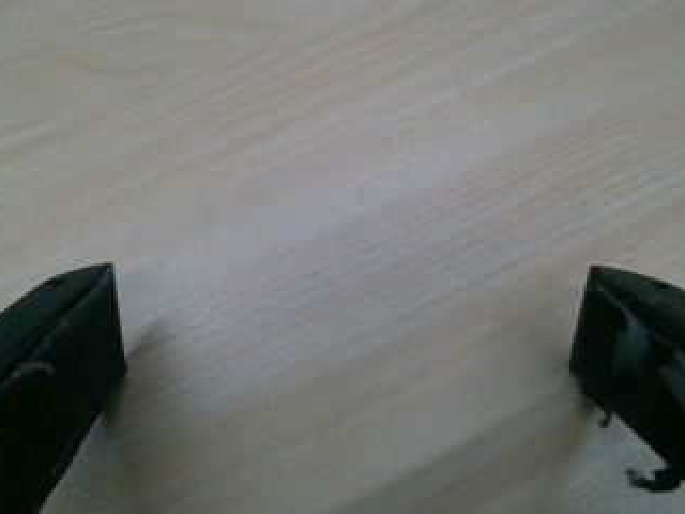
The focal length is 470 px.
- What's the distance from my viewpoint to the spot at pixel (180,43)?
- 6 inches
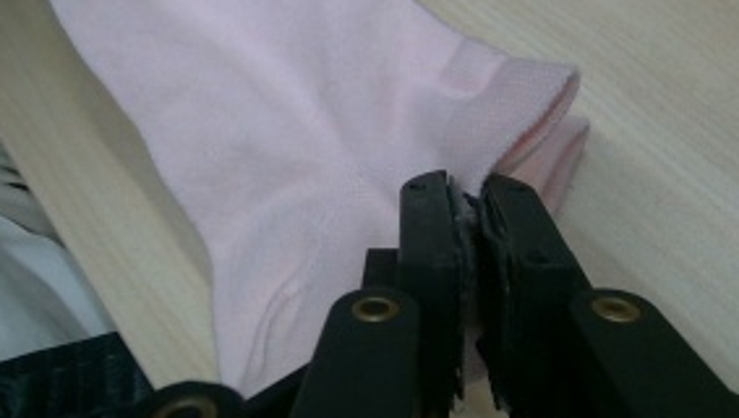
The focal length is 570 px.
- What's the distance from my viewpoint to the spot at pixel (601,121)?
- 6 inches
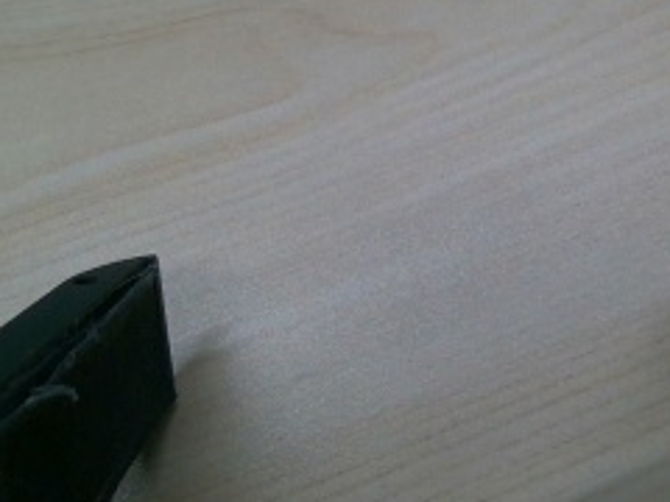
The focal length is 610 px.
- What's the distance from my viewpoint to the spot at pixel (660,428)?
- 4 inches
